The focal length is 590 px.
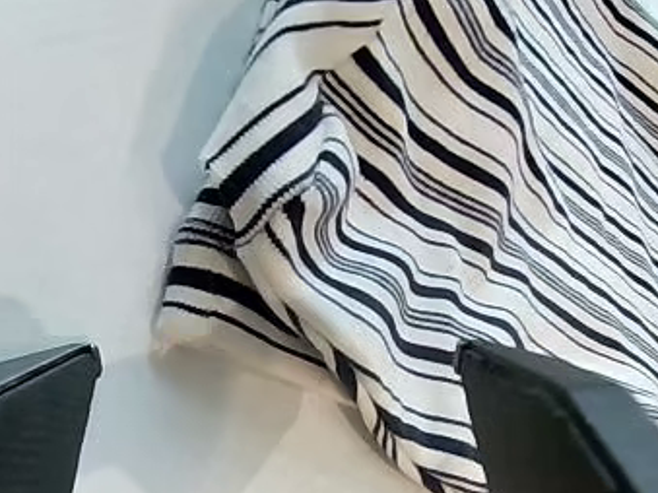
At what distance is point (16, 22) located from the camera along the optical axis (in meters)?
0.107

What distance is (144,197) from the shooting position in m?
0.115

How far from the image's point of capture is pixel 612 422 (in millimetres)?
66

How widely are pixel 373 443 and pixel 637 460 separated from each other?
90 mm

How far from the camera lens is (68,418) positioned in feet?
0.275

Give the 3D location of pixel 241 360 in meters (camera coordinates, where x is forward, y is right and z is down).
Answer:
(0.121, -0.018, 0.024)

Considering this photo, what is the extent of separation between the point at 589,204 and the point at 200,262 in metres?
0.189

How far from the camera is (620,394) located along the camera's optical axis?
0.071 meters

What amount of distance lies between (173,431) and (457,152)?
112 millimetres

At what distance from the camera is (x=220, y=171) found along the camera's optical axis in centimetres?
11.6

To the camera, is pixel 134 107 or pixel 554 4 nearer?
pixel 134 107

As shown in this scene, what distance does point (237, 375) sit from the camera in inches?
4.77

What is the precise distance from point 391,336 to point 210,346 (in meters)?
0.045

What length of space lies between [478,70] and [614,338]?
126 mm

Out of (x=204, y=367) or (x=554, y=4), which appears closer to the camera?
(x=204, y=367)

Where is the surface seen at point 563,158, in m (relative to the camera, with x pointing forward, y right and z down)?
(0.246, 0.092, -0.034)

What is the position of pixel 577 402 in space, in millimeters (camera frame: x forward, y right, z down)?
(69, 29, 18)

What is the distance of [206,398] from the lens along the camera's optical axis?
115mm

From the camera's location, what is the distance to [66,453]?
84 mm
